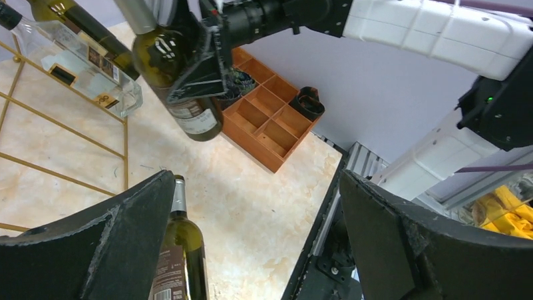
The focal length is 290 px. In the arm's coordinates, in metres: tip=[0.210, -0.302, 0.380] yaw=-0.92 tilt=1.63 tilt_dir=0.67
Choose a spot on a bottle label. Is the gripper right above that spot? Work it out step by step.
Bottle label: at (167, 267)
Where the gripper would land: below the picture
Offset right in the picture ~ -0.025 m
Offset up in the picture ~ 0.053 m
Picture right, in the arm's axes = (cos(yaw), sin(yaw)) = (cos(-0.92), sin(-0.92)) = (0.606, -0.796)
Picture up, in the arm's axes = (-sin(yaw), cos(yaw)) = (0.796, 0.606)
Move = offset right * picture right + offset up * picture up = -0.025 * (0.606, -0.796) + 0.053 * (0.796, 0.606) = (0.027, 0.052) m
Target = tip + move = (0.210, -0.302) + (0.027, 0.052) = (0.237, -0.250) m
Distance to move = sqrt(0.027**2 + 0.052**2) = 0.059 m
Lined up (within 0.02 m)? 0.059 >= 0.02, so no
